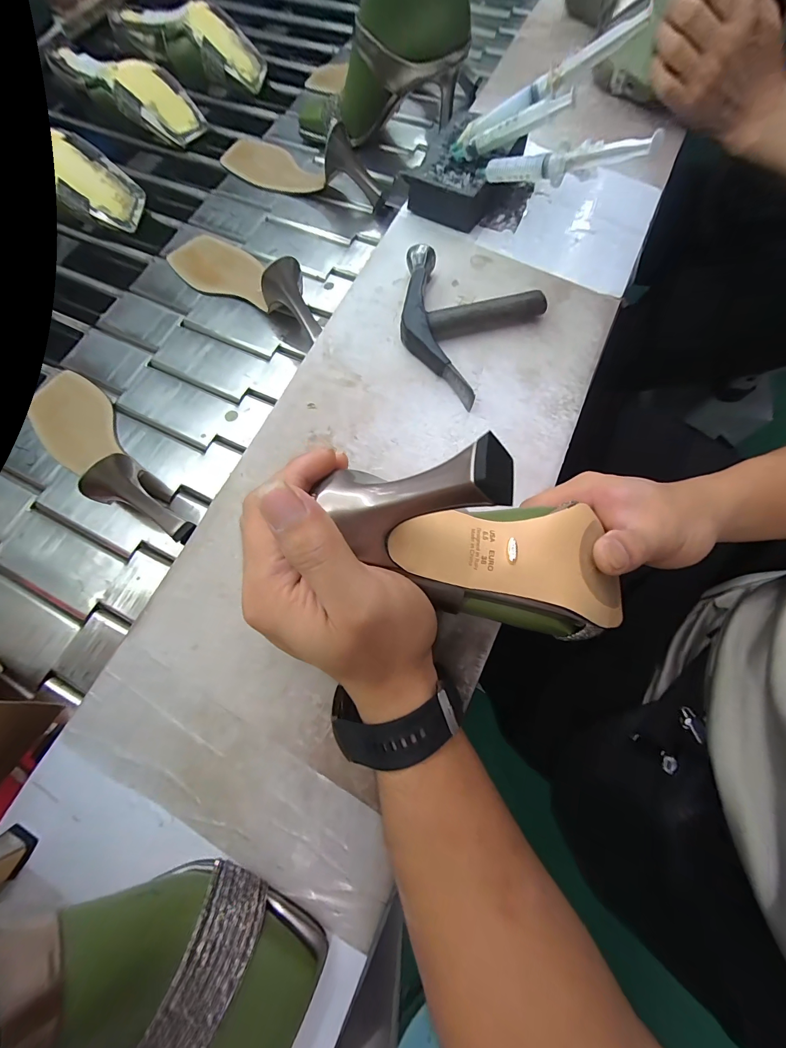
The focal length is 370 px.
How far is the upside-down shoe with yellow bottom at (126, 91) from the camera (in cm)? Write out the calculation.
Opposite edges: (51, 50), (207, 130)
Physical size ≈ 25.6 cm
Apparent size = √((207 - 51)² + (130 - 50)²) = 175 px
Distance from the camera = focal length × physical size / apparent size = 370 × 25.6 / 175 = 54.1 cm
